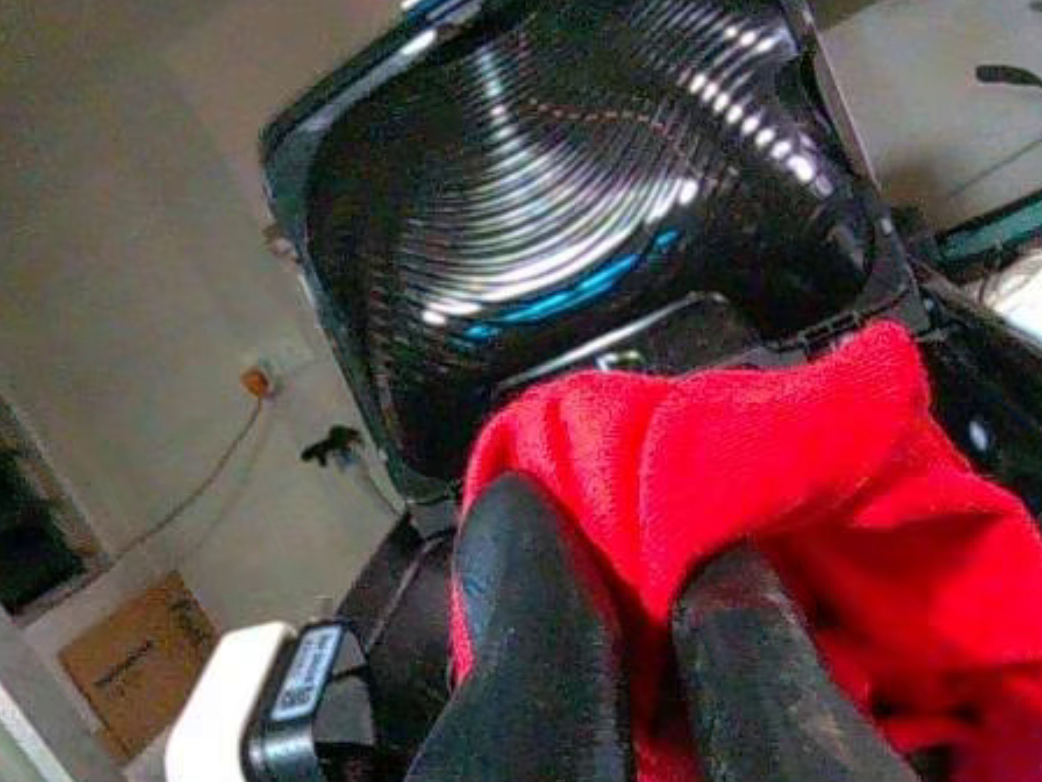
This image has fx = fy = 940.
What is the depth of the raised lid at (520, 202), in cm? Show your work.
Real span ~ 45.8 cm
Endpoints: (306, 275), (826, 100)
Span in pixels = sqrt((826 - 306)**2 + (275 - 100)**2) = 549 px
Depth = focal length * real span / span in pixels = 940 * 45.8 / 549 = 78.4 cm
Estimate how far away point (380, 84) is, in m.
0.78
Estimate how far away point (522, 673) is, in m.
0.07
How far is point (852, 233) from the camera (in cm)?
70.7
